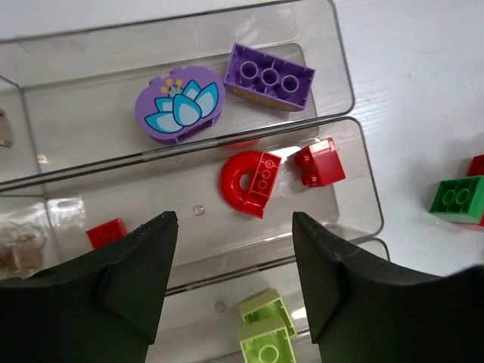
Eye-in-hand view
Measuring horizontal pixel position from the image's left edge, is the green brick at <457, 202> nearer to that edge than the red block at <111, 231>?
no
If a caption for this image read 'the red block at <111, 231> is on the left, the red curved lego at <261, 164> is on the right', would the caption contain an error?
no
To decrease the gap between the green brick at <457, 202> and the red curved lego at <261, 164> by moving only the green brick at <457, 202>, do I sweep it right or left in the image?
left
If you swept your eyes up from the bottom edge of the picture, which of the red block at <111, 231> or the red curved lego at <261, 164> would you come to first?
the red block
